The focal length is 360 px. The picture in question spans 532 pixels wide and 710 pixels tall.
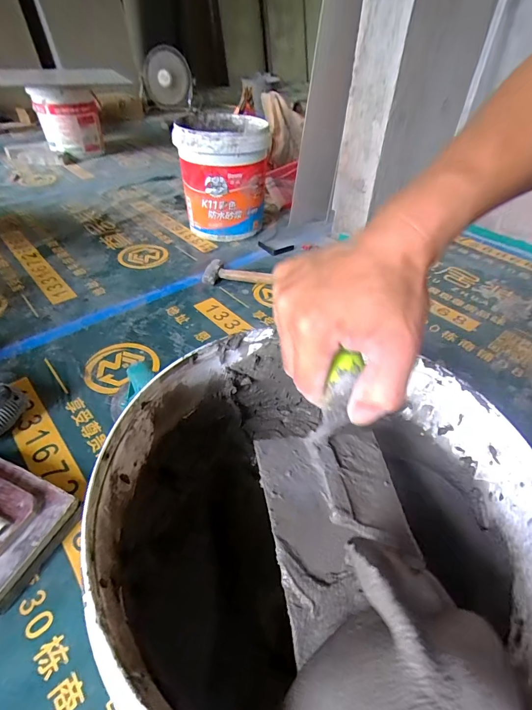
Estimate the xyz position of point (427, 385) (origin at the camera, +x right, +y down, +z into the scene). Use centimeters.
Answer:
(14.8, 2.8, 33.3)

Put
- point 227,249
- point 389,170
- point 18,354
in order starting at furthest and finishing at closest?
point 389,170
point 227,249
point 18,354

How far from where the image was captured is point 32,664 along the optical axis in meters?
0.438

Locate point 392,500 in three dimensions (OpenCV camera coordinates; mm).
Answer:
(89, 102, 255)

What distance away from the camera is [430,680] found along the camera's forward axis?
156mm

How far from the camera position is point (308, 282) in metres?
0.215

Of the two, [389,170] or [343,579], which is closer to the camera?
[343,579]

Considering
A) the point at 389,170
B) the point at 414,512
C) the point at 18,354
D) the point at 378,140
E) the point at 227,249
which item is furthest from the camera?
the point at 389,170

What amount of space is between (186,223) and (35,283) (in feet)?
1.842

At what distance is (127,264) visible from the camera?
1.133 metres

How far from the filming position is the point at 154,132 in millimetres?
2067

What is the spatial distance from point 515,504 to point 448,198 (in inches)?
8.74

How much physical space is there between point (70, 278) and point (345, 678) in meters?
1.139

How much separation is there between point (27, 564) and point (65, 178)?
163.0 cm

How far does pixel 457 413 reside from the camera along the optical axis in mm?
316

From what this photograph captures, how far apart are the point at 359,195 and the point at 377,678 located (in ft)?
4.122

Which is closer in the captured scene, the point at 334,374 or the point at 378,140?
the point at 334,374

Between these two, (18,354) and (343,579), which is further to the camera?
(18,354)

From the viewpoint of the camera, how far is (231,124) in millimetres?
1204

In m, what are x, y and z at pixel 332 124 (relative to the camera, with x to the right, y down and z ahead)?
(0.201, -0.690, 1.094)

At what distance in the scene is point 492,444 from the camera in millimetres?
289

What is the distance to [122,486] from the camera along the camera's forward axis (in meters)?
0.274

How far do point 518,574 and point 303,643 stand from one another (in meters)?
0.161
